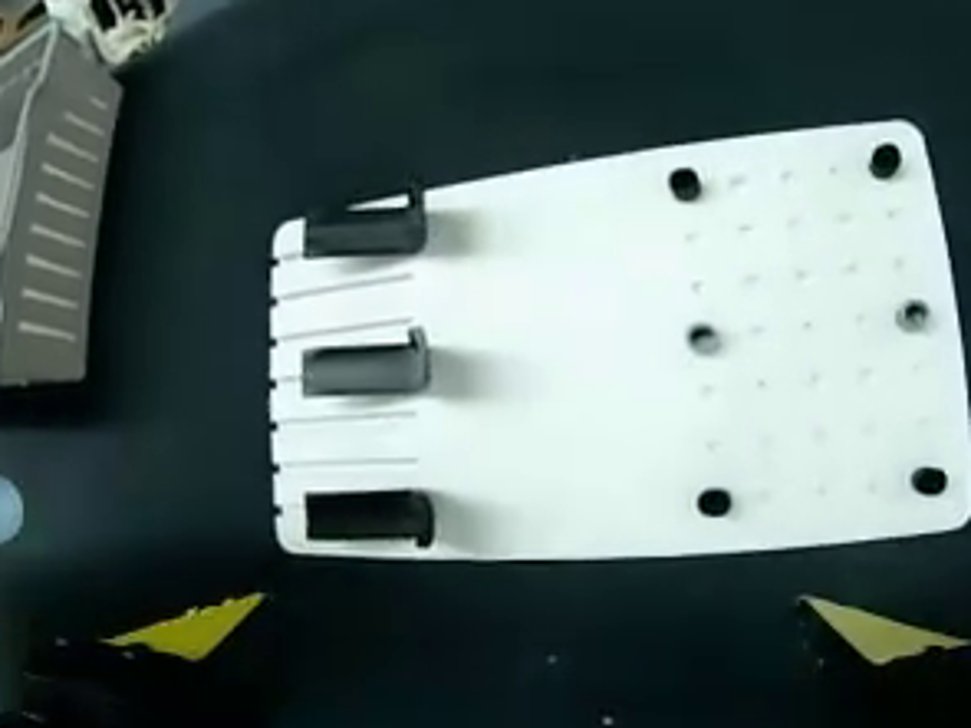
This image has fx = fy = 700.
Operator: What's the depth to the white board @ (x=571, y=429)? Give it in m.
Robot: ~0.27 meters
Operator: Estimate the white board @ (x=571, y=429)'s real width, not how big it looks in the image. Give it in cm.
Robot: ~16 centimeters
